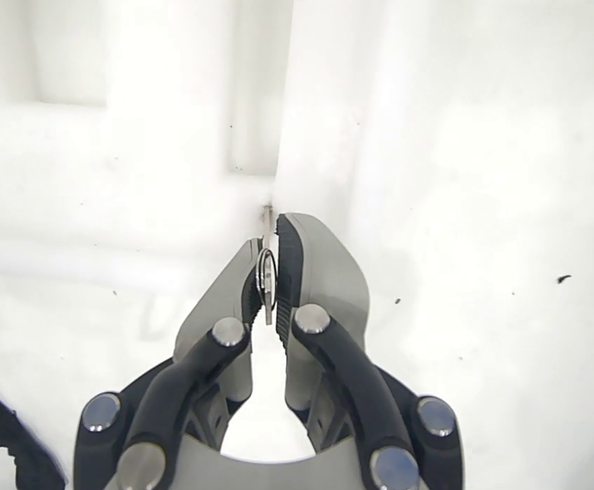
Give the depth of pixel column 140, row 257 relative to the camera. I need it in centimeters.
18.8 cm
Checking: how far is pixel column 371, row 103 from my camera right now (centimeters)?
15.2 cm
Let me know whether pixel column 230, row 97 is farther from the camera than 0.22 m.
No
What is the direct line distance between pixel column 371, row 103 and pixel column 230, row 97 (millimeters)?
64 mm
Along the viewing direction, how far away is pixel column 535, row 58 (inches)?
6.0 in
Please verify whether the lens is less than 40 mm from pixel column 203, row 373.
No
